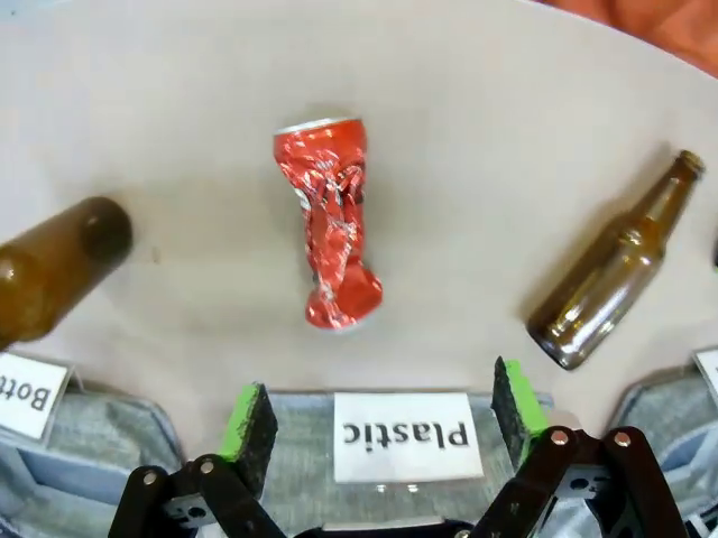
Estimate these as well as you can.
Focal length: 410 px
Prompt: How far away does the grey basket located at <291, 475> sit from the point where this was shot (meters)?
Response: 0.25 m

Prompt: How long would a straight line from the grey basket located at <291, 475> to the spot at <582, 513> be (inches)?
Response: 9 in

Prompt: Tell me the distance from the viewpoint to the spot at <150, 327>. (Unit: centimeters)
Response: 28 cm

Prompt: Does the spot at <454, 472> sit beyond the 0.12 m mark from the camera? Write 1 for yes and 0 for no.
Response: 1

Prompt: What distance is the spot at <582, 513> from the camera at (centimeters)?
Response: 25 cm

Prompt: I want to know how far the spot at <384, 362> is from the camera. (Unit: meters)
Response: 0.30 m

